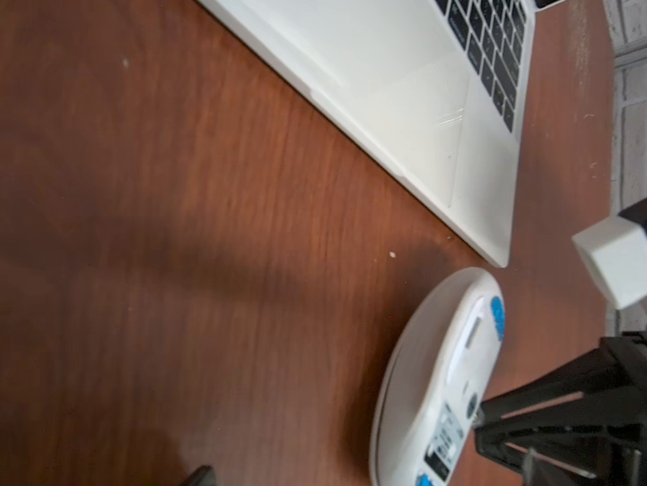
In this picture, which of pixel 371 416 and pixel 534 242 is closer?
pixel 371 416

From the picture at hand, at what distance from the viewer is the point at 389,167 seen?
15.2 cm

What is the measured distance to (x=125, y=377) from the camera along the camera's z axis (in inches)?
3.61

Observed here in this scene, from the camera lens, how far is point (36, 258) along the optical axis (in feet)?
0.28

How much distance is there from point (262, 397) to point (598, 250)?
14.0 centimetres

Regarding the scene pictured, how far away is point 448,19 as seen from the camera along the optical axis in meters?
0.19

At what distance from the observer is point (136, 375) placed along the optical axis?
0.09 metres

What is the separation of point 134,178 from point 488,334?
140mm

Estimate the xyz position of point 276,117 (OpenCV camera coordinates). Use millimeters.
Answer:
(-14, -38, 124)

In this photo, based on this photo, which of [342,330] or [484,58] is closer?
[342,330]

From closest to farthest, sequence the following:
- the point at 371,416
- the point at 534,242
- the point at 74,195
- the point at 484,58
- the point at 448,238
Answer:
the point at 74,195 → the point at 371,416 → the point at 448,238 → the point at 484,58 → the point at 534,242

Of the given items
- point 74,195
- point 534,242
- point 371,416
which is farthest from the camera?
point 534,242

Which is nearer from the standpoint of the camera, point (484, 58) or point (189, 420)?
point (189, 420)

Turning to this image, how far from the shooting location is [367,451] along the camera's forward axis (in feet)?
0.46

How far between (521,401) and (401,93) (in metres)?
0.16

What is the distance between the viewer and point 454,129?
0.19m

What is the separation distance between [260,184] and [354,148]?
46 millimetres

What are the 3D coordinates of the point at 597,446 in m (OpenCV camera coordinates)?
(0.128, 0.089, 0.143)

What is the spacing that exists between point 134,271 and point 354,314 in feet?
0.25

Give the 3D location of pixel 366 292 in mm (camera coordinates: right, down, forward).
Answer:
(19, 20, 146)

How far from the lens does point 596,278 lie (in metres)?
0.14

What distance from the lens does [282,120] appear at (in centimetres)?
12.5

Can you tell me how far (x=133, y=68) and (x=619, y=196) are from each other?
0.82m
